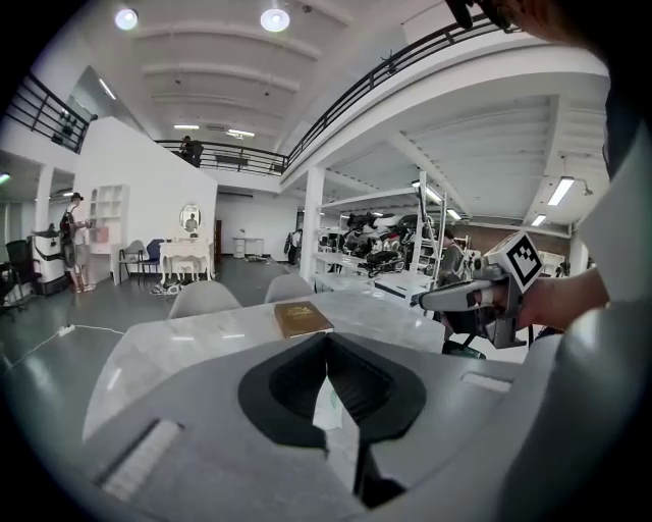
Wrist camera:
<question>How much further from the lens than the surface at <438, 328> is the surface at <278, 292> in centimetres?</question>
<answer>38 cm</answer>
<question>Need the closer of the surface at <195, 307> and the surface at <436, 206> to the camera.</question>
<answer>the surface at <195, 307></answer>
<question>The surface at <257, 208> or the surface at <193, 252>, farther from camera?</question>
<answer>the surface at <257, 208></answer>
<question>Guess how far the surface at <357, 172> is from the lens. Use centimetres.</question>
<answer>348 cm</answer>
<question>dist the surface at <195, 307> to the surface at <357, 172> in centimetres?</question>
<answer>397 cm</answer>
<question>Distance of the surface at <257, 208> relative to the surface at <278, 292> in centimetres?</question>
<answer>544 cm</answer>
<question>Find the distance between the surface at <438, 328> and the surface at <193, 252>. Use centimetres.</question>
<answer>368 cm</answer>
